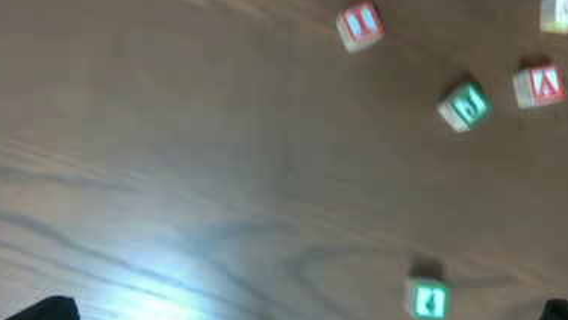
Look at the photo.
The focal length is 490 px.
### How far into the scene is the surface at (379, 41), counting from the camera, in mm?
465 millimeters

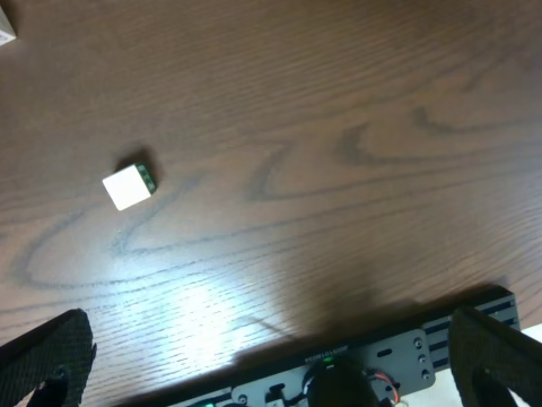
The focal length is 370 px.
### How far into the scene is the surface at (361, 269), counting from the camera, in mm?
373 millimeters

